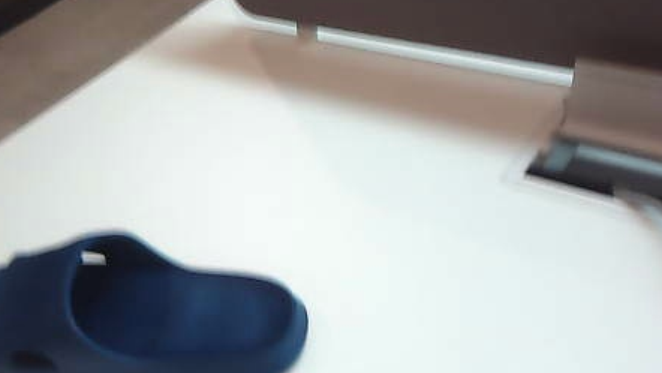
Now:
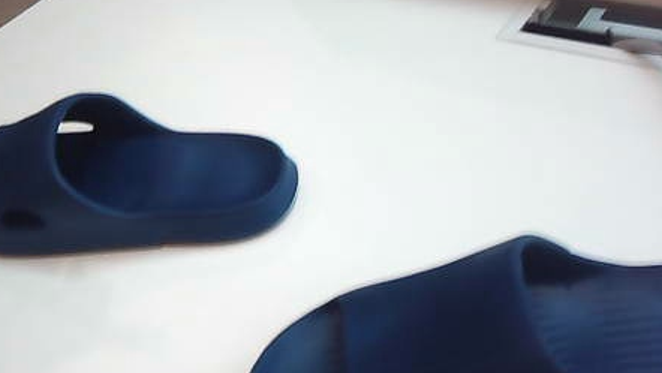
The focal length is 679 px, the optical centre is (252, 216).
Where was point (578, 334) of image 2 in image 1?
out of view
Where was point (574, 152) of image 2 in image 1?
[577, 311]
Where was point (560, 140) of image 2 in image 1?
[564, 297]
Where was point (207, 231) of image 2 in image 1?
out of view
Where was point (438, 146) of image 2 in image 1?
[444, 295]
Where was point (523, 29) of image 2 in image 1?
[527, 172]
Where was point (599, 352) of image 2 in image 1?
out of view
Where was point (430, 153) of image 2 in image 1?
[437, 302]
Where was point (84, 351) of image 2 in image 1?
out of view
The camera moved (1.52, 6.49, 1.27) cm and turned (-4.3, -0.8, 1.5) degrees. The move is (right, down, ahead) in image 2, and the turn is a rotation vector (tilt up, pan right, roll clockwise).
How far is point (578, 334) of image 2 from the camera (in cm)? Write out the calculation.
Match in image 1: out of view, so can't triangulate
Depth by eye ~ 32.7 cm
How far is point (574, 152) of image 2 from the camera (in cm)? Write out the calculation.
Match in image 1: (577, 311)
Lens distortion: small
With the camera's turn undone = (577, 311) rotated by (4.3, 0.8, -1.5) degrees = (588, 251)
Disparity in y = 251 - 152 = 99 px
Pixels from centre = 251 - 216 = 35 px
Depth = (focal length * move down - pixels from centre * move ahead) / disparity = (679 * 6.49 - 35 * 1.27) / 99 = (4406.71 - 44.45) / 99 = 4362.26 / 99 = 44.1 cm
